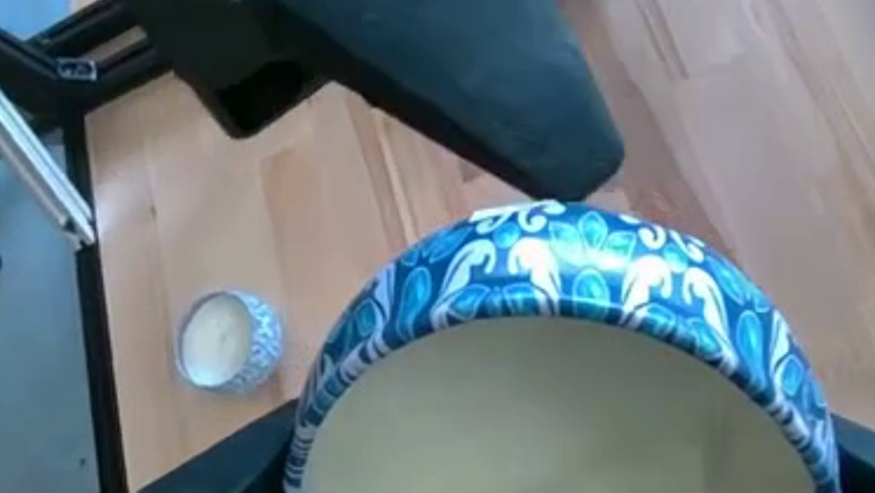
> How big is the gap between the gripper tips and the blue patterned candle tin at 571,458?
Approximately 0.6 in
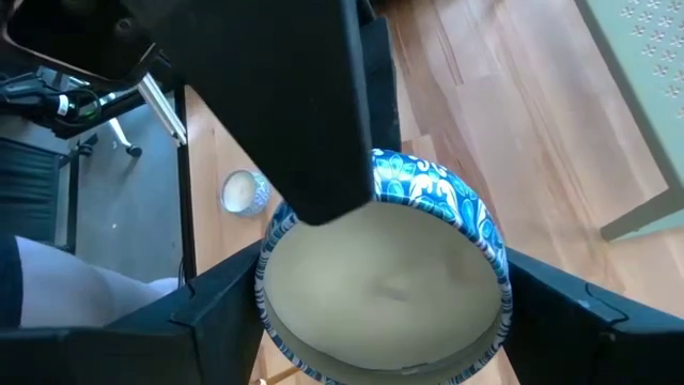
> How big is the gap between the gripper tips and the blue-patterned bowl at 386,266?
Approximately 0.3 in
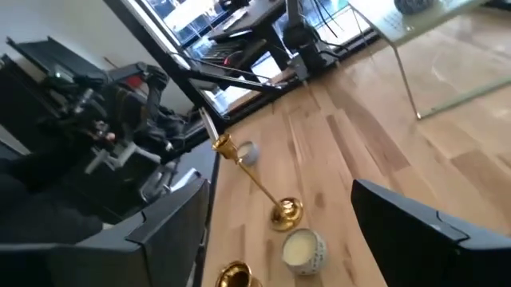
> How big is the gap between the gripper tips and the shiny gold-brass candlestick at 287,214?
Approximately 14.4 in
